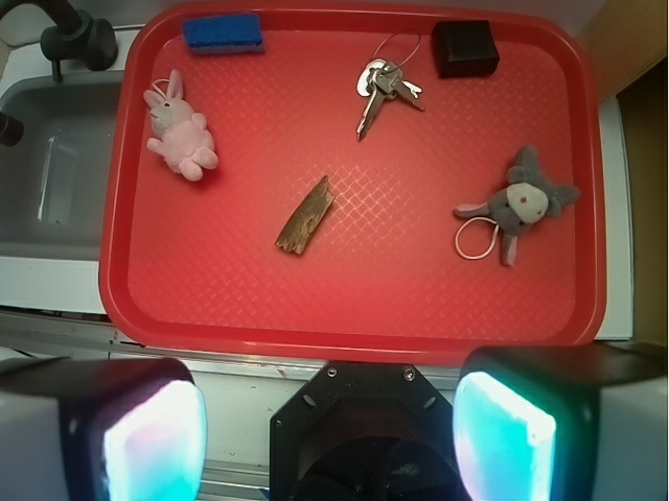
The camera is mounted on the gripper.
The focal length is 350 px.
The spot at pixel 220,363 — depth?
28.8 centimeters
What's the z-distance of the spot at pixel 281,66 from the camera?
30.1 centimeters
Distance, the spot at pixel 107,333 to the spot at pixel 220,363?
10.7 centimeters
